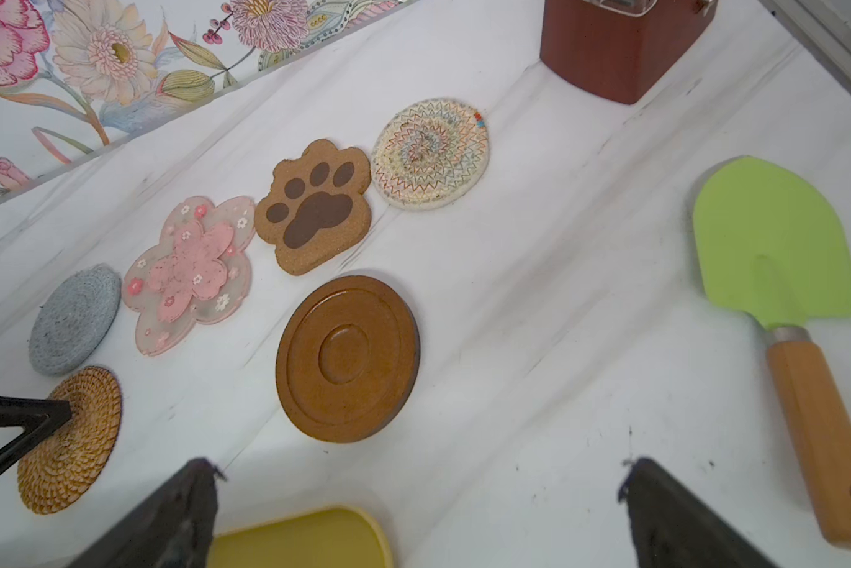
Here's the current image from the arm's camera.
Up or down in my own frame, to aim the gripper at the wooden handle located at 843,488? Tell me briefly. Go down.
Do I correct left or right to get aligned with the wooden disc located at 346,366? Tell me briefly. From what I can see, left.
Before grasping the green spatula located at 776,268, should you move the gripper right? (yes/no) Yes.
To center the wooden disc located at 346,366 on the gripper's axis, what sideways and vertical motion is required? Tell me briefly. Move 4.6 cm to the left and 11.7 cm down.
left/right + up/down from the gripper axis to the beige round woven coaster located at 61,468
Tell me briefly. Go 28.9 cm to the left and 22.2 cm down.
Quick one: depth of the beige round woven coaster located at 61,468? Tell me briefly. I'd say 34.4 cm.
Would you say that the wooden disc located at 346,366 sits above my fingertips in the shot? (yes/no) Yes.
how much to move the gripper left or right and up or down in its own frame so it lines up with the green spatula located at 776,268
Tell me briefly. Move 20.5 cm to the right and 2.9 cm down.
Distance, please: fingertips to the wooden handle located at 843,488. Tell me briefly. 19.3 cm, roughly.
